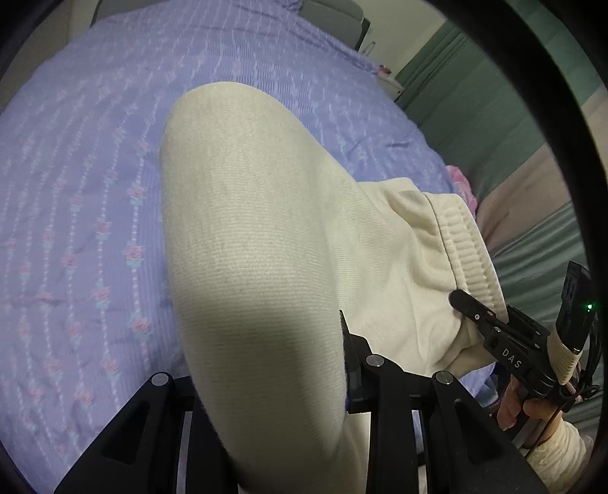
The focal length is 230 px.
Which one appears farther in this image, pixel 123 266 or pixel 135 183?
pixel 135 183

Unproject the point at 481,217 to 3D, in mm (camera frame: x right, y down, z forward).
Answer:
(1141, -263, 1153)

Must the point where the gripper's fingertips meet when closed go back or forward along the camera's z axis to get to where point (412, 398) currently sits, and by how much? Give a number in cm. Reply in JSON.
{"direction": "back", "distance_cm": 6.9}

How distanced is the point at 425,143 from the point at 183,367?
0.997 metres

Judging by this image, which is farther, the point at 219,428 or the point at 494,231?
the point at 494,231

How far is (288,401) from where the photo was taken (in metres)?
0.050

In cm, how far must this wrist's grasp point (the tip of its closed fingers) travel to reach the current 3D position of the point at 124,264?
20.1

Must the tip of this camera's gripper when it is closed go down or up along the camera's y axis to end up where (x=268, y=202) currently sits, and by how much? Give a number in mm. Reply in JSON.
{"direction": "up", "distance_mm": 50}

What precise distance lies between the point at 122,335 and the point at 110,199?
0.536 ft

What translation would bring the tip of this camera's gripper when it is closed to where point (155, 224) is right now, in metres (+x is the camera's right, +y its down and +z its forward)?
(-0.166, -0.075, 0.097)

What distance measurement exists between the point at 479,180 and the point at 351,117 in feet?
3.863

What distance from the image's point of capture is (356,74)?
0.815 metres

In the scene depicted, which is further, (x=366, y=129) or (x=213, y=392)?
(x=366, y=129)

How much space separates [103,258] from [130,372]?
123 millimetres

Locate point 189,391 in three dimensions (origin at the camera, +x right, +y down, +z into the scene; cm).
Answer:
(-3.8, 4.5, 6.4)

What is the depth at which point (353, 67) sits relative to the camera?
2.867 ft

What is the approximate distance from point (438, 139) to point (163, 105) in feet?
5.518

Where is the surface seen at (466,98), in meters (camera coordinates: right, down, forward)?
(1.120, -1.091, 1.002)

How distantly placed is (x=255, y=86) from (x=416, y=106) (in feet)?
5.396

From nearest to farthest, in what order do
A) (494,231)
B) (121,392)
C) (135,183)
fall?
(121,392) → (135,183) → (494,231)

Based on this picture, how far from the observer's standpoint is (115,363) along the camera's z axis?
0.159 metres

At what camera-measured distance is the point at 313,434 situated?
5.1cm

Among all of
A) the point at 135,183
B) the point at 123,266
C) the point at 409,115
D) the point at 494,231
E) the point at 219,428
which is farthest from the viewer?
the point at 409,115

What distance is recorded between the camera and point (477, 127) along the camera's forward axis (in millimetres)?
1009

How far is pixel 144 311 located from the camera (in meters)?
0.194

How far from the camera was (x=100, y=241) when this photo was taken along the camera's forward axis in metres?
0.188

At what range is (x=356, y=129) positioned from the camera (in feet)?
1.655
